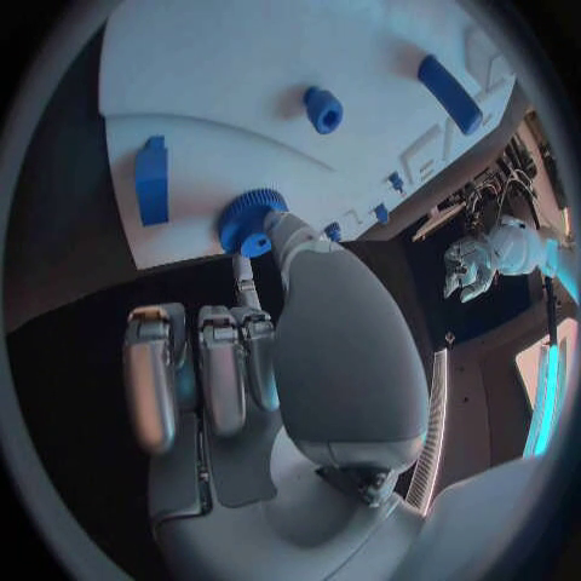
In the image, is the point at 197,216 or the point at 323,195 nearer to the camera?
the point at 197,216

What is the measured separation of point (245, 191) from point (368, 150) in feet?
0.331

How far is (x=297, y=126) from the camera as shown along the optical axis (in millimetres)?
61

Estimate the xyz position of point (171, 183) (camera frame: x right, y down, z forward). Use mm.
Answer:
(-59, -44, 65)

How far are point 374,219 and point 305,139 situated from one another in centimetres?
28.3

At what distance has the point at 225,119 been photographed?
4.6 centimetres

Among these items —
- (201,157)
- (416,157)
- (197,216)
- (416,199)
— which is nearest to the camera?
(201,157)

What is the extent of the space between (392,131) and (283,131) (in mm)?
99

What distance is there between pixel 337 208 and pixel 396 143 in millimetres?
93

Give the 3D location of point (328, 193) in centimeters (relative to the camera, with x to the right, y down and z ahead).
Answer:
(4.2, -7.6, 14.6)

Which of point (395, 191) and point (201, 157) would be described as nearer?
point (201, 157)

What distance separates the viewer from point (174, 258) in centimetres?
12.1

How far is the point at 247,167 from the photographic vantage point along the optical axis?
0.274 feet

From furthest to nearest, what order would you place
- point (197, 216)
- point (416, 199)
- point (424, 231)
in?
point (424, 231) > point (416, 199) > point (197, 216)

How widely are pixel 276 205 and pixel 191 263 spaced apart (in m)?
0.094

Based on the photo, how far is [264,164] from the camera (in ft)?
0.284

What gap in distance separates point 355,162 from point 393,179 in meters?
0.089

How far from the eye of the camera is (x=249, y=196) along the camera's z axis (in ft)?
0.339

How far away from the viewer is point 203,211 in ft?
0.315

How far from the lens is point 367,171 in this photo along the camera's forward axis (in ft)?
0.442

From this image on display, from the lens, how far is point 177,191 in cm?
7.2

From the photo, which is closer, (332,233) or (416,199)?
(332,233)

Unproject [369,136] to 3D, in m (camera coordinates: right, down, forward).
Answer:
(0.059, -0.087, 0.086)
